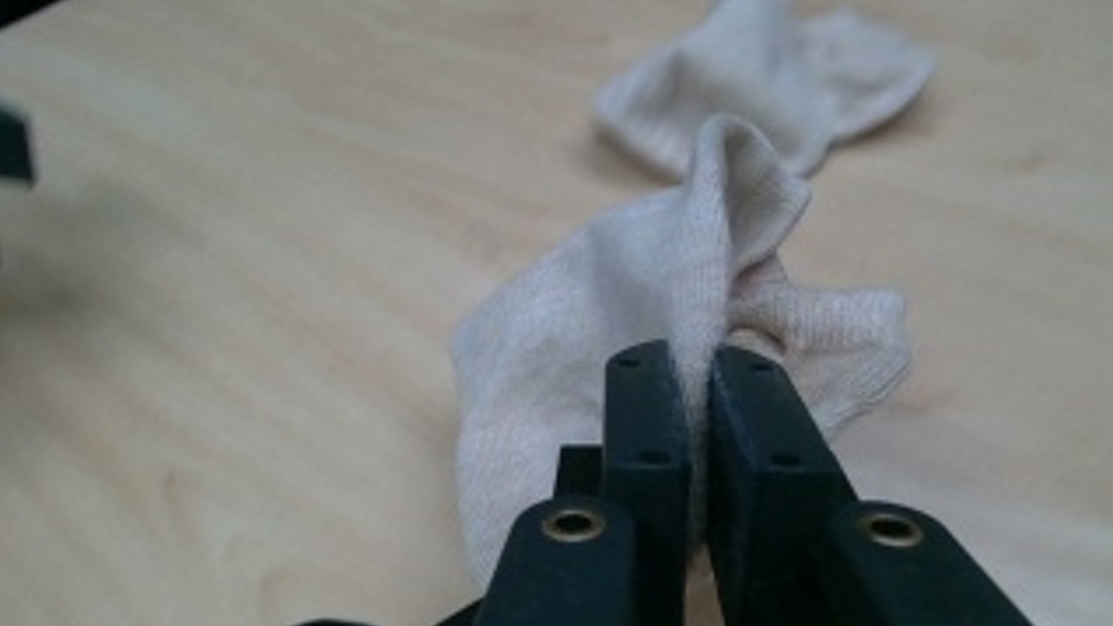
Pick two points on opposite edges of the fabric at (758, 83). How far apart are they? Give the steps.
True span ≈ 5.4 cm
Opposite edges: (704, 24), (824, 156)
Span in pixels = √((824 - 704)² + (156 - 24)²) = 178 px
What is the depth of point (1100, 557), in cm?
15.4
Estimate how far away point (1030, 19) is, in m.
0.279
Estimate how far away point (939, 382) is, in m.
0.186
